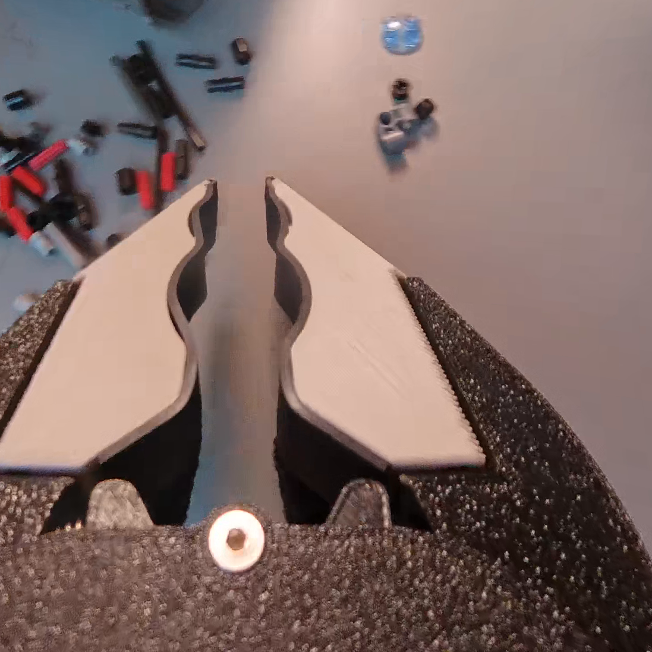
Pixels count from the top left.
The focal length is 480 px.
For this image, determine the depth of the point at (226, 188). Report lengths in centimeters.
17.1cm

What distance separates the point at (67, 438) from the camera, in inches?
2.6in

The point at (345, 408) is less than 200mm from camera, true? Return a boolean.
true

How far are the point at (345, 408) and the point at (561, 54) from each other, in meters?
0.177m

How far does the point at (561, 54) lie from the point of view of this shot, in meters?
0.180m

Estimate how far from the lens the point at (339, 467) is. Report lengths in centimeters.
7.6cm

